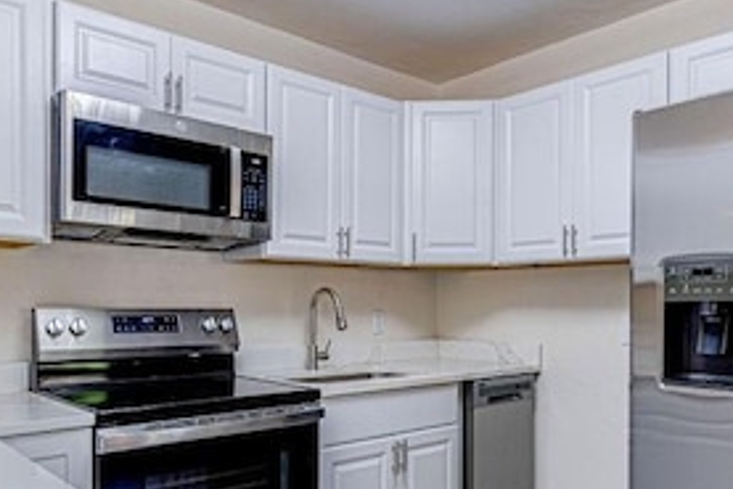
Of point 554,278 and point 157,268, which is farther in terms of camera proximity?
point 554,278

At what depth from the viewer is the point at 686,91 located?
2.59 m

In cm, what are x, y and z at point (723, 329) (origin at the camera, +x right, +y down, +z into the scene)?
(96, 24, 188)

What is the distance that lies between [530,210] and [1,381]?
218cm

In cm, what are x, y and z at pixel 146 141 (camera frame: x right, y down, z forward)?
(-72, -33, 229)

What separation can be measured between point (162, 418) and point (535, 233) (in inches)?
70.2

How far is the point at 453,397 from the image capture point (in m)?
2.92

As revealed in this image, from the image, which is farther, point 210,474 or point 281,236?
point 281,236

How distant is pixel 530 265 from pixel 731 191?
1330mm

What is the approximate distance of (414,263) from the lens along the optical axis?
317 centimetres

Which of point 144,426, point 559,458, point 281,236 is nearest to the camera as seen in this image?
point 144,426

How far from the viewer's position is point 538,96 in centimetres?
309

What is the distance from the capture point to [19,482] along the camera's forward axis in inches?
43.0

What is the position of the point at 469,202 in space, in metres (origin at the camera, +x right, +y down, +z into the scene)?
(0.47, -0.18, 3.22)

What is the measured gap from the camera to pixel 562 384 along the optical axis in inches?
127

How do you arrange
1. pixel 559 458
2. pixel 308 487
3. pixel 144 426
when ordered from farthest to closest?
1. pixel 559 458
2. pixel 308 487
3. pixel 144 426

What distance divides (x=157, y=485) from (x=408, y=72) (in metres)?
2.62

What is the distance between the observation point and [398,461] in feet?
8.75

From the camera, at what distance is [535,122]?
3.09m

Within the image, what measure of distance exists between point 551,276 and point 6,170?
2.36m

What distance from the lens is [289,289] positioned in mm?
3105

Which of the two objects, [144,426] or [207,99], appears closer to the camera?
[144,426]

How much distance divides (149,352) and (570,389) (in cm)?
189
